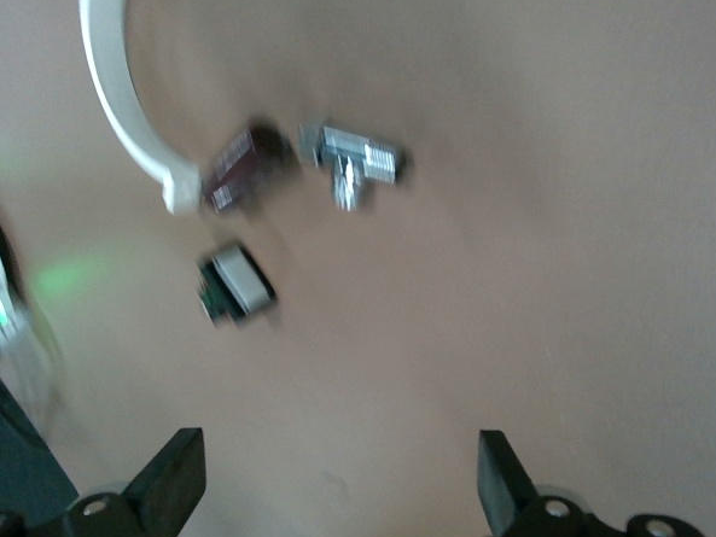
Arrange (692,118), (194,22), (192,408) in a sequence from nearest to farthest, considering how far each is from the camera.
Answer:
(692,118) → (194,22) → (192,408)

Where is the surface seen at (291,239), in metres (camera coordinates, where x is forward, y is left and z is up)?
(0.303, 0.042, 0.018)

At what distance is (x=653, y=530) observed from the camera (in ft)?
0.302

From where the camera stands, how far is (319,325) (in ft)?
1.040

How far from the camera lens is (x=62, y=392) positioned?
0.555m

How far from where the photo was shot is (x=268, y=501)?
42.6 cm

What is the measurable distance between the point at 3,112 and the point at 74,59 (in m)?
0.123

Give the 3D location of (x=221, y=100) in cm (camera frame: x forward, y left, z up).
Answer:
(29.2, 8.4, 10.3)

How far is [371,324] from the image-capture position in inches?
11.62

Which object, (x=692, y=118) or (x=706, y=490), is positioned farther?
(x=706, y=490)

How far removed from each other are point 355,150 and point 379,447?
209 mm

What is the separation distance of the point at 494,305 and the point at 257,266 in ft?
0.535

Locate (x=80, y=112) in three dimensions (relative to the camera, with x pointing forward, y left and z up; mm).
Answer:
(362, 211, 118)

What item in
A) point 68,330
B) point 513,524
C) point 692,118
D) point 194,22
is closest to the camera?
point 513,524

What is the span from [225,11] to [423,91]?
12.8 centimetres

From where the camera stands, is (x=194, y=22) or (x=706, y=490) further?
(x=194, y=22)

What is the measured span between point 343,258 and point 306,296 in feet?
0.145

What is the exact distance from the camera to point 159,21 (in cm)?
29.4

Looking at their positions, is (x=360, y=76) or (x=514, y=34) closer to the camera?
(x=514, y=34)

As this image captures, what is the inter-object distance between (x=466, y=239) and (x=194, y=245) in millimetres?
207

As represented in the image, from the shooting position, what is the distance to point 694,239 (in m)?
0.194

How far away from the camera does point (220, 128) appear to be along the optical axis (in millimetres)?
300

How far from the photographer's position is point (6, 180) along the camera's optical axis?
44.9cm
